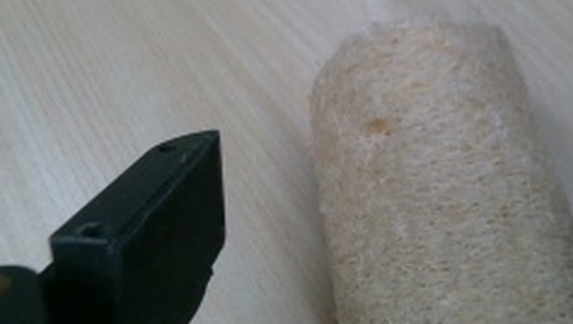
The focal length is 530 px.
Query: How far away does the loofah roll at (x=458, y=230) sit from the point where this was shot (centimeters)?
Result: 8.3 centimeters.
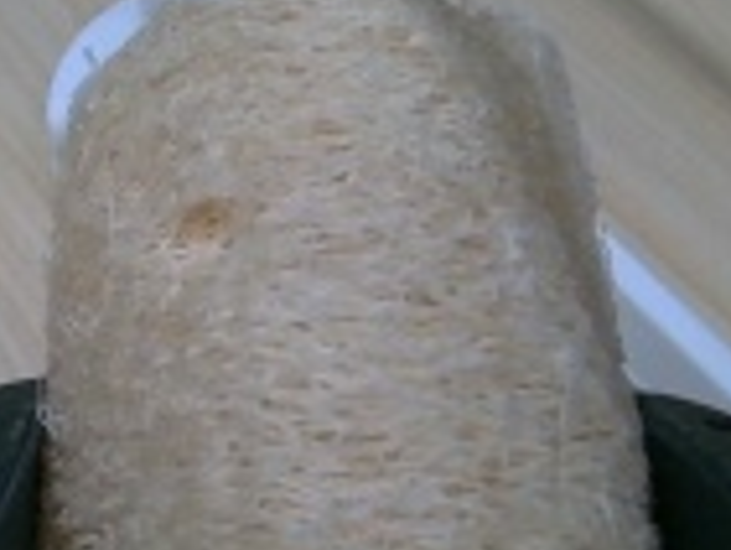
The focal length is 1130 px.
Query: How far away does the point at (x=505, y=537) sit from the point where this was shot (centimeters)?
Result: 7.5 centimeters.
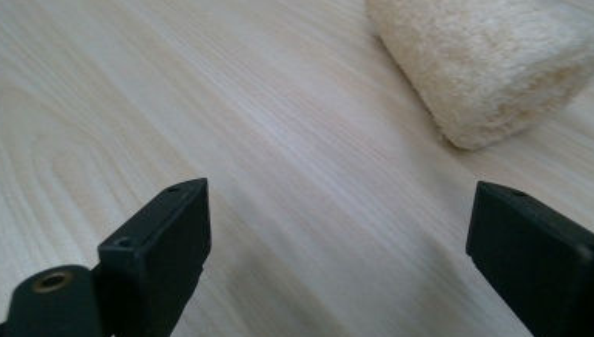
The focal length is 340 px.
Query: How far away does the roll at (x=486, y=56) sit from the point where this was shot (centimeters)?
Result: 9.5 centimeters.
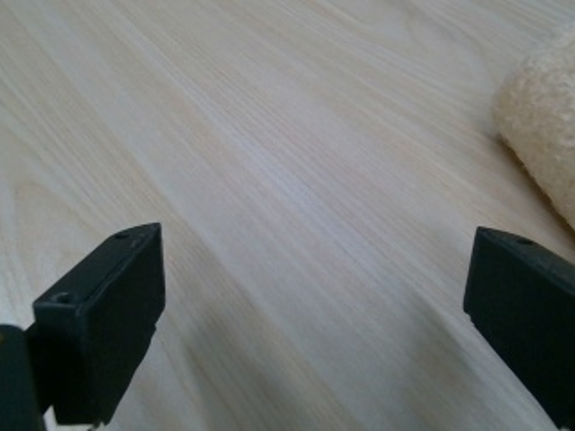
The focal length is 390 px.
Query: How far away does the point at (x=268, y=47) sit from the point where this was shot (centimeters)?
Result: 17.4 centimeters.
